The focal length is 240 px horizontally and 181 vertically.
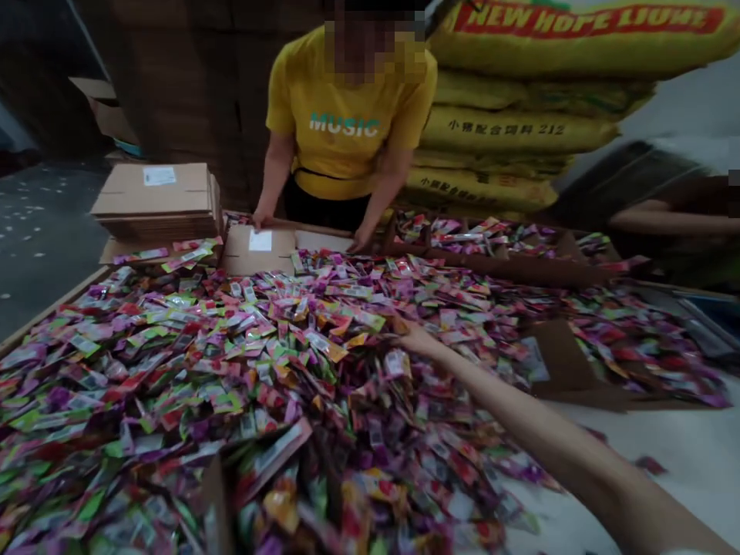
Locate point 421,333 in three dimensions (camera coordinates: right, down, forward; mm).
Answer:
(90, 139, 492)

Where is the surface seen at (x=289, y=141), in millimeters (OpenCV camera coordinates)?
(-233, -528, 668)

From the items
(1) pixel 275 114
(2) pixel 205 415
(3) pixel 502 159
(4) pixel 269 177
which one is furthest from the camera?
(3) pixel 502 159

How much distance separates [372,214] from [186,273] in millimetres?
605

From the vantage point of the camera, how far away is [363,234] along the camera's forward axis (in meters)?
0.794

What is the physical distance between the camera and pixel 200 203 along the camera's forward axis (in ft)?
1.608

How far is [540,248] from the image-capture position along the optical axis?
0.835m

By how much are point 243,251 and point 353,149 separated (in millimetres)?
513

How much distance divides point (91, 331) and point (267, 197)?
0.689 m

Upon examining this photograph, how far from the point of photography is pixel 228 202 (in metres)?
1.580

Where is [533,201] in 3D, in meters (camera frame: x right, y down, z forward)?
(0.878, -0.565, 1.640)

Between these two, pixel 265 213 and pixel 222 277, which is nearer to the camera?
pixel 222 277

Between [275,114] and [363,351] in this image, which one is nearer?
[363,351]

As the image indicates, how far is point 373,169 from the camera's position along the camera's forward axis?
29.20 inches

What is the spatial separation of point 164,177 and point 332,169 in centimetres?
47.5

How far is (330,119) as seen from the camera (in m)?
0.600

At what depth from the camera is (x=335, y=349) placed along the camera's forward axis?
16.82 inches

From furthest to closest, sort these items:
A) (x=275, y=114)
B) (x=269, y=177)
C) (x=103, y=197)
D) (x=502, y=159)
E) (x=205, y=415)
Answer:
1. (x=502, y=159)
2. (x=269, y=177)
3. (x=275, y=114)
4. (x=103, y=197)
5. (x=205, y=415)

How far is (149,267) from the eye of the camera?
561 millimetres

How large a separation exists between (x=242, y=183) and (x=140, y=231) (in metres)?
1.292

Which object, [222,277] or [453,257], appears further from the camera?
[453,257]

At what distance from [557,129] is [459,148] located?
13.85 inches

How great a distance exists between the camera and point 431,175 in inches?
54.95
